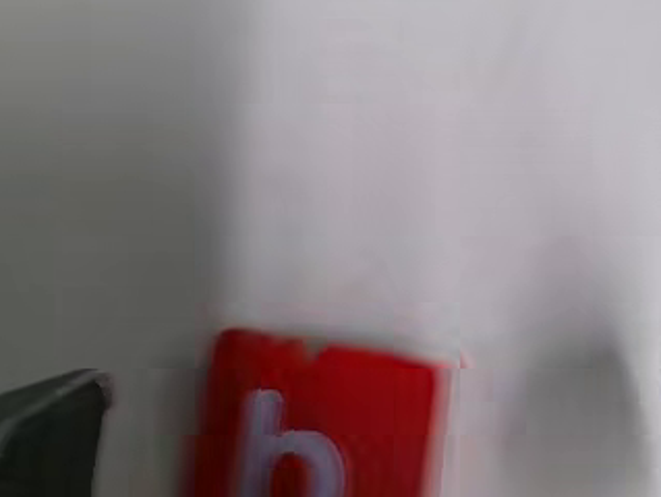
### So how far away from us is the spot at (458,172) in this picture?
approximately 12.9 cm

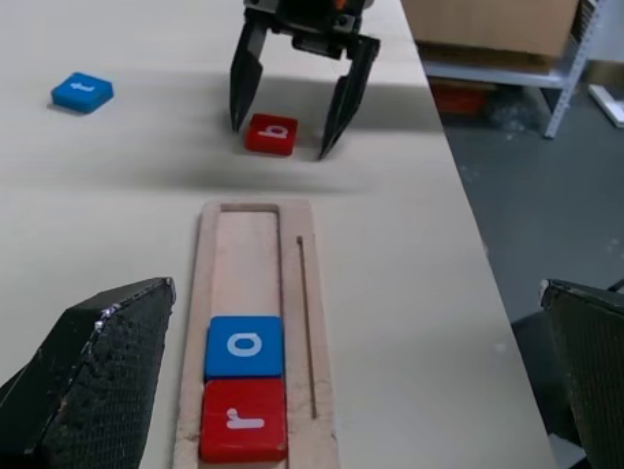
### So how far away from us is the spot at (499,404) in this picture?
approximately 22.4 cm

